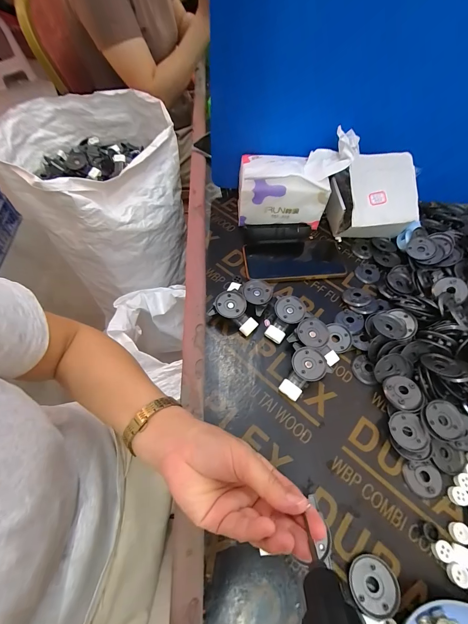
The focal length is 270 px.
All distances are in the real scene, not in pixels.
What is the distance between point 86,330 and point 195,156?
43.8 cm

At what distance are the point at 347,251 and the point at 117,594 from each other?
623 mm

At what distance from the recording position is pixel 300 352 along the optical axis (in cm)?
34.5

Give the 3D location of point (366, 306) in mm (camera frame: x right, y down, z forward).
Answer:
(196, -8, 400)

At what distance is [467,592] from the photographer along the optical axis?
255mm

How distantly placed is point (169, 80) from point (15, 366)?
2.583 ft

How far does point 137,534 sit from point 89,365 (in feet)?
0.98

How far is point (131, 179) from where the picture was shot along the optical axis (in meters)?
0.57

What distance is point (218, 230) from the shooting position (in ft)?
1.59

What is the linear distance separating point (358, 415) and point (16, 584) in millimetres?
357

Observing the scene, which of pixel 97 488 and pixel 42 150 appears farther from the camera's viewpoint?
pixel 42 150

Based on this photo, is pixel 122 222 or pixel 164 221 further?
pixel 164 221

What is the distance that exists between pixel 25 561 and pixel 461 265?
614mm

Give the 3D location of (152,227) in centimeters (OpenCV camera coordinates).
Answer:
(-18.6, -19.3, 62.0)

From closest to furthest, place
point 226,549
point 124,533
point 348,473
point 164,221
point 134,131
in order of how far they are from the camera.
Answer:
point 226,549
point 348,473
point 124,533
point 164,221
point 134,131

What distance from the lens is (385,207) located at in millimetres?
432

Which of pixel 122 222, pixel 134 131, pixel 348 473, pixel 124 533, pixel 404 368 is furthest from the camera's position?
pixel 134 131

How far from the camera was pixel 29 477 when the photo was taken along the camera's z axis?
0.741 ft

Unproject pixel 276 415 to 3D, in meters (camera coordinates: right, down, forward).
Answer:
(0.052, 0.127, 0.332)

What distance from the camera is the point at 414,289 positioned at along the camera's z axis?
1.349ft

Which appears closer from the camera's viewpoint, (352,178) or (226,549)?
(226,549)

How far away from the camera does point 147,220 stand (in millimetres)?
607

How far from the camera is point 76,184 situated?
0.48 metres
